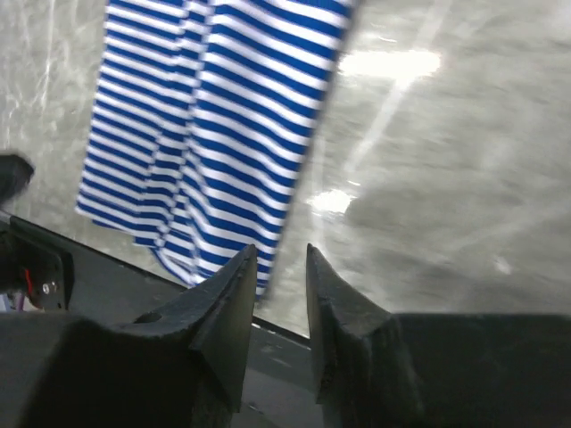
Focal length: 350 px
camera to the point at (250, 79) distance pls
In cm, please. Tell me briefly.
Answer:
The point at (250, 79) sits 19.0 centimeters from the camera.
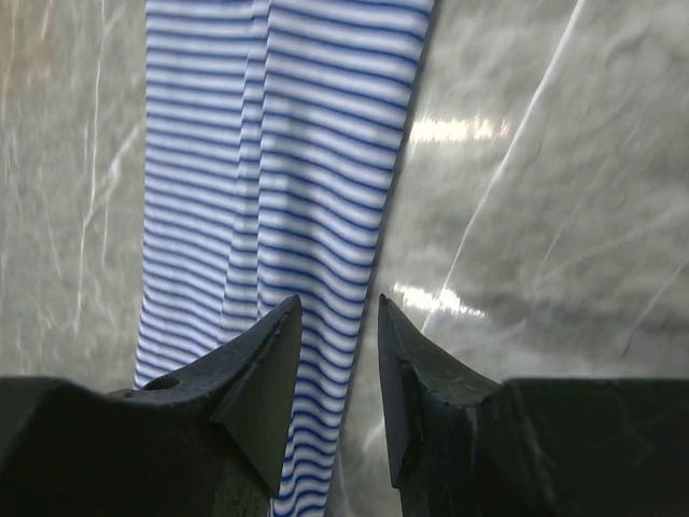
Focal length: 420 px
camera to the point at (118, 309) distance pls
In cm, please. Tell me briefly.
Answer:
The point at (118, 309) sits 33.8 centimeters from the camera.
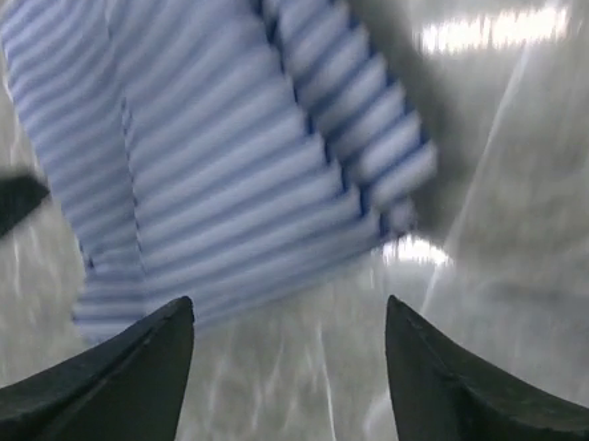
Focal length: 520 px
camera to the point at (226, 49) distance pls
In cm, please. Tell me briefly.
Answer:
The point at (226, 49) sits 15.9 centimeters from the camera.
